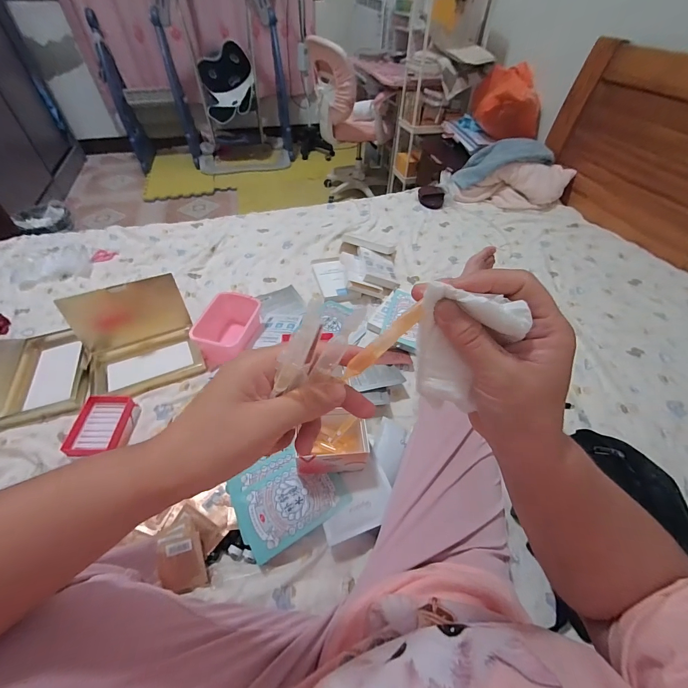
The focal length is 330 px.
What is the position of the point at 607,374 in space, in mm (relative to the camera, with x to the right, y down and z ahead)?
(597, 69, 751)

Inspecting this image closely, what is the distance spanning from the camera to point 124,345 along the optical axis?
2.498 ft

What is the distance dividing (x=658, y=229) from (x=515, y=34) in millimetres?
1186

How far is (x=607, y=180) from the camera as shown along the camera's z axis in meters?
1.244

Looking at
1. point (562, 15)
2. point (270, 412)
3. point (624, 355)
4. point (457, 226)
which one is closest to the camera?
point (270, 412)

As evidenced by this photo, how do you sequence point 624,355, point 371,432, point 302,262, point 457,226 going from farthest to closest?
point 457,226, point 302,262, point 624,355, point 371,432

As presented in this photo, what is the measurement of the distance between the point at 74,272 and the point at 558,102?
2.020 meters

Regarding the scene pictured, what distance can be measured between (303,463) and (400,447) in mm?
192

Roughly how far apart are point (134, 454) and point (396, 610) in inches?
11.90

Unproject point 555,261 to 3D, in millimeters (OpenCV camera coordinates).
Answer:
(682, -266, 1066)

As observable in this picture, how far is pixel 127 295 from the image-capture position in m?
0.709

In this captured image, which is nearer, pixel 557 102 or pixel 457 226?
pixel 457 226

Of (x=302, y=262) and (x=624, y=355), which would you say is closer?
(x=624, y=355)

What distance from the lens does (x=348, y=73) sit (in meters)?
1.735

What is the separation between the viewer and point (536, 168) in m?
1.280

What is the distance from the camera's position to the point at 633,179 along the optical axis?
1171 mm

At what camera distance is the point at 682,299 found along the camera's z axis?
95.4 cm

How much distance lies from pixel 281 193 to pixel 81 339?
203.5 cm

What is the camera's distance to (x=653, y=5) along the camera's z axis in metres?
1.087

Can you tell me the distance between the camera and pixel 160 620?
22.4cm

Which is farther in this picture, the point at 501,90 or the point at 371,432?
the point at 501,90

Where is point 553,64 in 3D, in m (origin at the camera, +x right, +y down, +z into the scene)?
(0.928, -1.238, 1.465)

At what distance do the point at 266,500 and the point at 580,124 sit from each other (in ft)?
5.503
